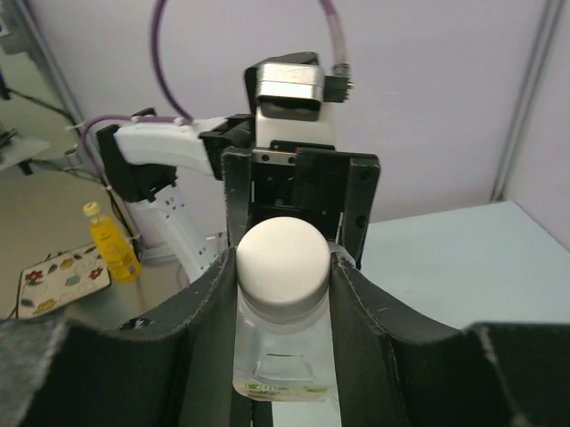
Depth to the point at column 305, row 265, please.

5.5 in

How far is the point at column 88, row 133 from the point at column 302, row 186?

27.0 in

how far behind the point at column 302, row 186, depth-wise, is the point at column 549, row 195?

22.0 in

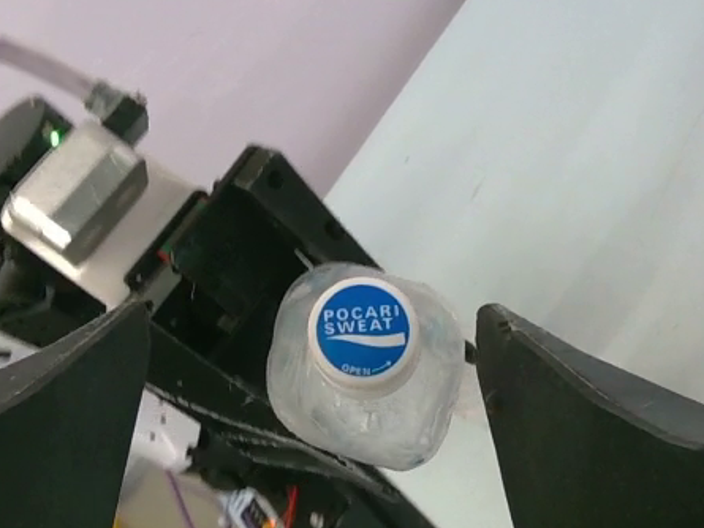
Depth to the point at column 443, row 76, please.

35.0 in

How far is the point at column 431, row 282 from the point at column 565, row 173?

7.4 in

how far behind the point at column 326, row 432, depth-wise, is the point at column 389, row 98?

32.8 in

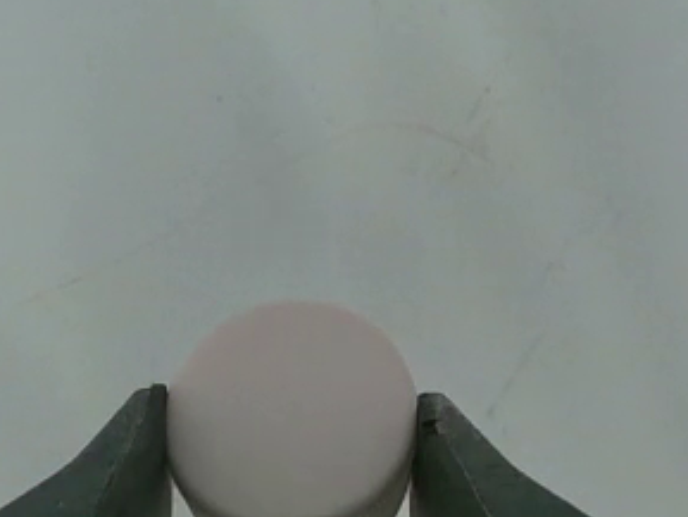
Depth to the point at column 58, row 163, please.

12.8 in

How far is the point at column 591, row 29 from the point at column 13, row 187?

8.0 in

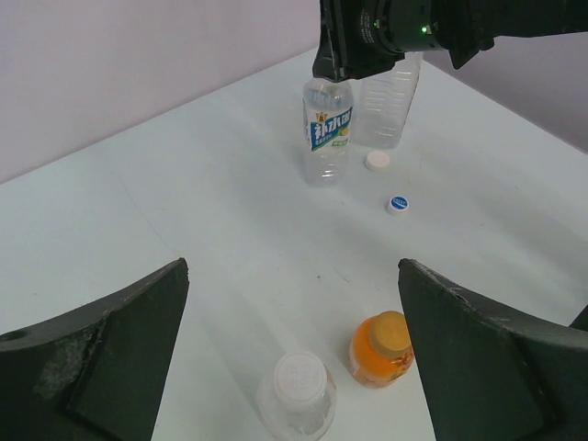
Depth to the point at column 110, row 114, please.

25.1 in

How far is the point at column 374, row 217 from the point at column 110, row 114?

19.5 in

